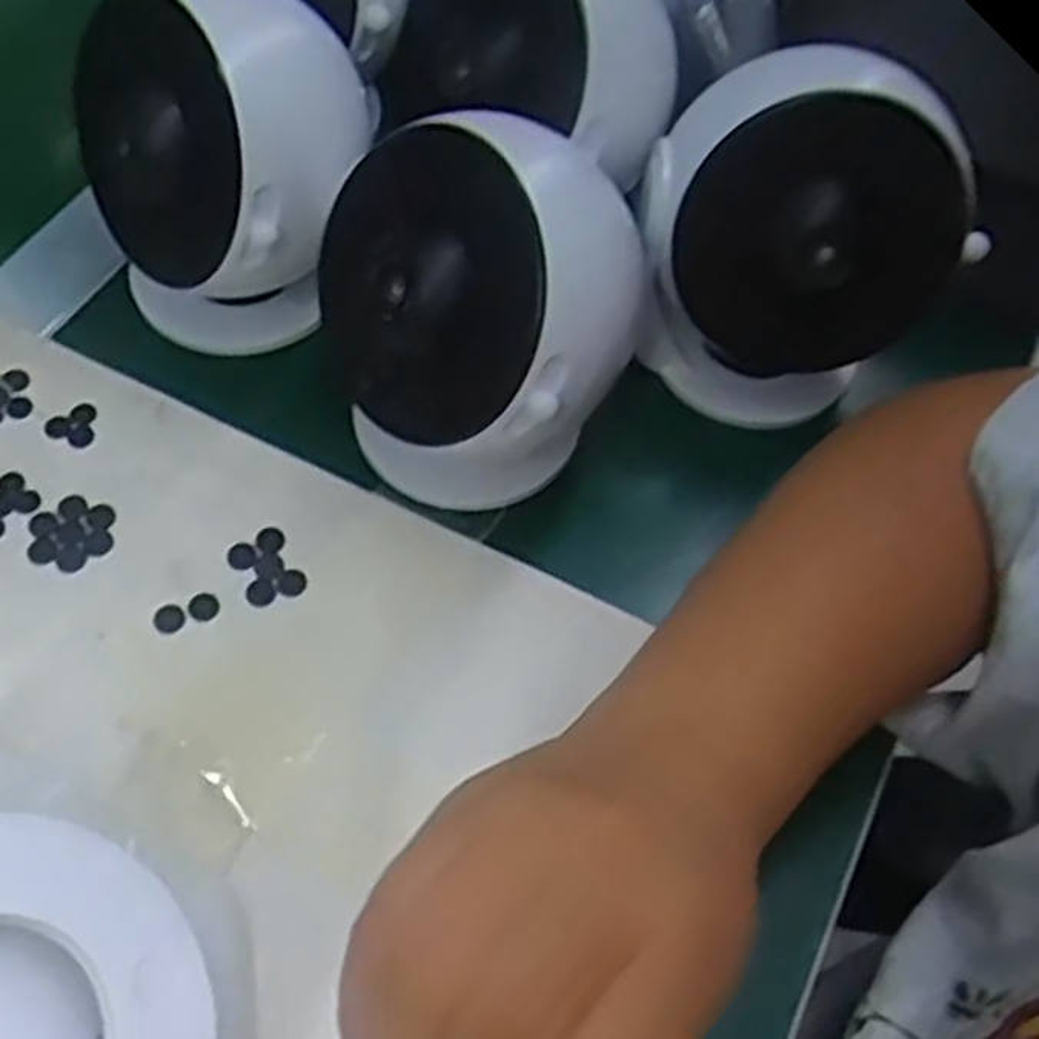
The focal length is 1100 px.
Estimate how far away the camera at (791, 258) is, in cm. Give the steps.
Edges: (794, 45), (794, 425)
Physical size ≈ 14.0 cm
Size in pixels = 425 − 45 = 380 px
Distance = focal length × physical size / size in pixels = 1100 × 14.0 / 380 = 40.5 cm
